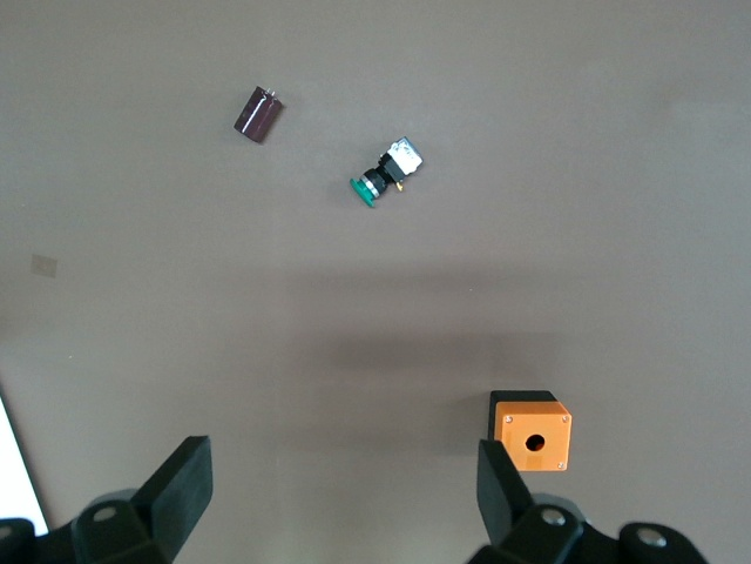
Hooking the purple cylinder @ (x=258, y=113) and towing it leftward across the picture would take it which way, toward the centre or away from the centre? away from the centre
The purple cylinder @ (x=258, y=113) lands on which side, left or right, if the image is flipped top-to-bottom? left
